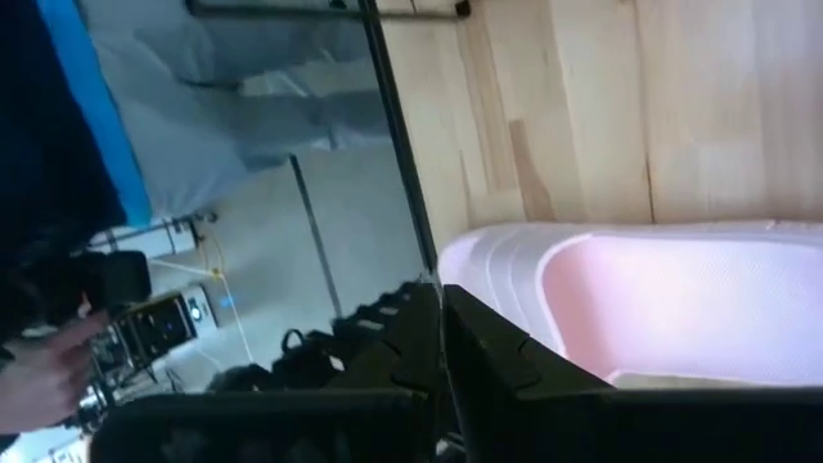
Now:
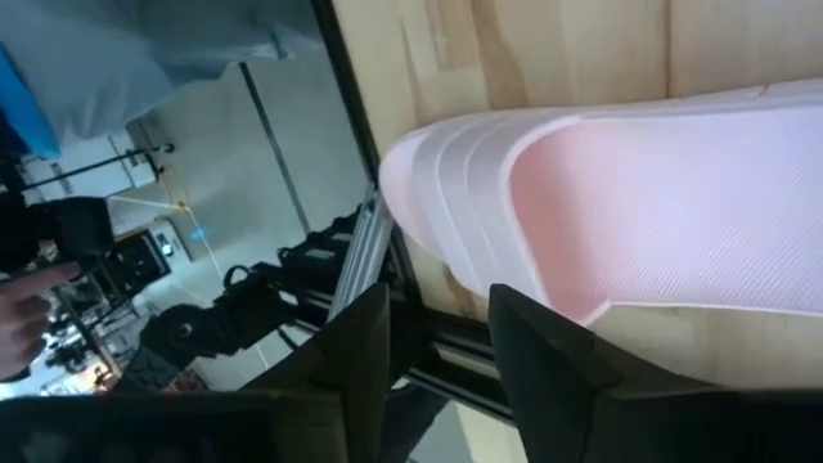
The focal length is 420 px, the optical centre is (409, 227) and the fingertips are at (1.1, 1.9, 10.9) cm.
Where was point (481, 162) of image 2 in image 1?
[522, 261]
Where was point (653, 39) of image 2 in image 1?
[641, 183]
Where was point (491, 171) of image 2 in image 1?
[530, 268]
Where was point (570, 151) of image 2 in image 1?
[590, 259]
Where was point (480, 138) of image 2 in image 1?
[521, 242]
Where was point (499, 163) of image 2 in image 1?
[536, 263]
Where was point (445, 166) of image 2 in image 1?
[494, 261]
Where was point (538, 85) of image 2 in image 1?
[561, 205]
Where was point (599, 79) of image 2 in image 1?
[605, 205]
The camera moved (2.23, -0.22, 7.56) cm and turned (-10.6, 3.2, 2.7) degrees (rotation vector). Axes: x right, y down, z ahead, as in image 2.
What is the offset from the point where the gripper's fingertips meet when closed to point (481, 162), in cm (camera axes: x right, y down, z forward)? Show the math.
Same point in image 1: (522, 261)
Lens distortion: small
Corrected for the turn = (522, 261) rotated by (10.6, -3.2, -2.7) degrees = (497, 178)
Parallax in x = 497 - 481 = 16 px
Pixels from centre = 497 - 409 = 88 px
Depth = (focal length * move right - pixels from centre * move ahead) / parallax = (420 * 2.23 - 88 * 7.56) / 16 = (936.6 - 665.28) / 16 = 271.32 / 16 = 17.0 cm
Right of the camera = (x - centre x) * depth / focal length = (481 - 409) * 17.0 / 420 = 2.9 cm
Down from the camera = (y - centre y) * depth / focal length = (162 - 227) * 17.0 / 420 = -2.6 cm
From the fingertips = (right, down, depth) - fingertips = (2.9, -2.6, 17.0) - (1.1, 1.9, 10.9) = (1.8, -4.5, 6.1) cm
Between the fingers? no
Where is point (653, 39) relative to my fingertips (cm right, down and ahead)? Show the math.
Same point in image 1: (641, 183)
Lens distortion: small
Corrected for the turn = (641, 183) rotated by (10.6, -3.2, -2.7) degrees = (615, 94)
Parallax in y = 94 - 39 = 55 px
Pixels from centre = 94 - 227 = -133 px
Depth = (focal length * move down - pixels from centre * move ahead) / parallax = (420 * (-0.22) - (-133) * 7.56) / 55 = (-92.4 - (-1005.48)) / 55 = 913.08 / 55 = 16.6 cm
Right of the camera: about 9.8 cm
Down from the camera: about -7.6 cm
From the fingertips = (right, down, depth) - fingertips = (9.8, -7.6, 16.6) - (1.1, 1.9, 10.9) = (8.7, -9.5, 5.7) cm
Between the fingers? no
